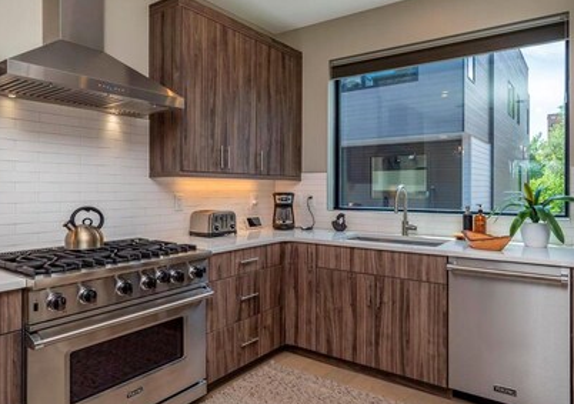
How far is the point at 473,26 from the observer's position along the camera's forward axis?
10.0ft

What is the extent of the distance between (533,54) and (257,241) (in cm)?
235

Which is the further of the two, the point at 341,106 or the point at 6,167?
the point at 341,106

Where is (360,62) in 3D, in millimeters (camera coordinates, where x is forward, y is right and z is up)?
(3690, 641, 1205)

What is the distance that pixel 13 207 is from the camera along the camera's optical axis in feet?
7.65

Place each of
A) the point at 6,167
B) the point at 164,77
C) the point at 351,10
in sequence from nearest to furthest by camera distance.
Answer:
the point at 6,167 < the point at 164,77 < the point at 351,10

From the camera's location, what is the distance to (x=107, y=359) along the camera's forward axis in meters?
2.06

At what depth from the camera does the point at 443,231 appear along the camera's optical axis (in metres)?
3.25

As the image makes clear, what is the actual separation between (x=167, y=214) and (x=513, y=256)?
2293 millimetres

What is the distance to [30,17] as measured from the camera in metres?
2.40

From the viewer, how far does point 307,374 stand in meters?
2.90

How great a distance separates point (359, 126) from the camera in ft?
12.6

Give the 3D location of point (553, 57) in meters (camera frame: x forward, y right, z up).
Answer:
(2.88, 1.83, 0.99)

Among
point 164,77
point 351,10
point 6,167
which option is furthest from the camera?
point 351,10

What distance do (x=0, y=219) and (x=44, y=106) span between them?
668mm

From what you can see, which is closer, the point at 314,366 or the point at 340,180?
the point at 314,366

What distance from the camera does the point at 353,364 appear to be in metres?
3.00

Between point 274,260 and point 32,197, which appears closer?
point 32,197

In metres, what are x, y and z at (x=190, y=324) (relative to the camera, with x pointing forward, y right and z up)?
(2.46, -0.55, -0.71)

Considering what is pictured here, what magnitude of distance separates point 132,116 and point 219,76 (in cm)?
67

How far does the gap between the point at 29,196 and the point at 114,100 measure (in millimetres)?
703

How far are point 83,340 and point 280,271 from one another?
1.56m

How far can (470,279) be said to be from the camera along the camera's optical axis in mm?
2445
